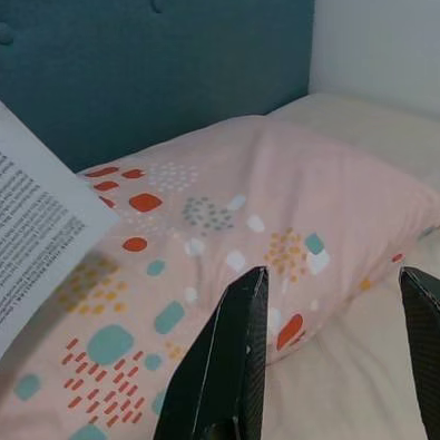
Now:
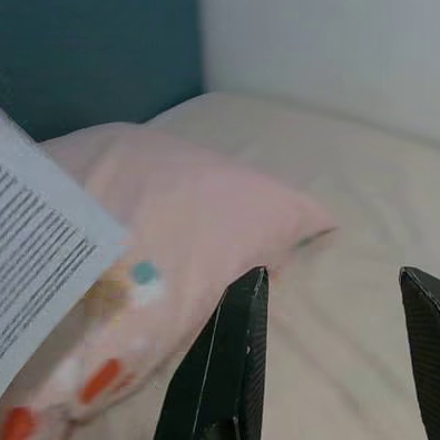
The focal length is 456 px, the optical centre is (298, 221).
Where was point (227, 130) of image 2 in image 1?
[338, 128]
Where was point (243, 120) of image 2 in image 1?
[351, 119]
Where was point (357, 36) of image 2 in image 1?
out of view
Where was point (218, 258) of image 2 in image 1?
[367, 238]
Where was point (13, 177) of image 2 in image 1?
moved
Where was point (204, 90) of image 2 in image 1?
[310, 91]
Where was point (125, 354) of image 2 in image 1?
[304, 312]
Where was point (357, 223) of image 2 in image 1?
out of view
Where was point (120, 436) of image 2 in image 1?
[293, 385]
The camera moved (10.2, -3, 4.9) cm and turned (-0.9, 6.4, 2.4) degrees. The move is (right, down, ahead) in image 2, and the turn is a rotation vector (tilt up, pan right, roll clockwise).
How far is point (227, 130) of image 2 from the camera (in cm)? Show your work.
Same point in image 1: (338, 128)
Lens distortion: small
Without the rotation = (338, 128) rotated by (0.9, -6.4, -2.4) degrees = (283, 120)
Parallax in x = 283 - 227 = 56 px
Pixels from centre = 283 - 298 = -15 px
Depth = (focal length * move right - pixels from centre * move ahead) / parallax = (456 * 10.2 - (-15) * 4.9) / 56 = (4651.2 - (-73.5)) / 56 = 4724.7 / 56 = 84.4 cm
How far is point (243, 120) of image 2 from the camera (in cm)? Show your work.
Same point in image 1: (351, 119)
Lens distortion: small
Without the rotation = (351, 119) rotated by (0.9, -6.4, -2.4) degrees = (295, 111)
Parallax in x = 295 - 243 = 52 px
Pixels from centre = 295 - 298 = -3 px
Depth = (focal length * move right - pixels from centre * move ahead) / parallax = (456 * 10.2 - (-3) * 4.9) / 52 = (4651.2 - (-14.7)) / 52 = 4665.9 / 52 = 89.7 cm
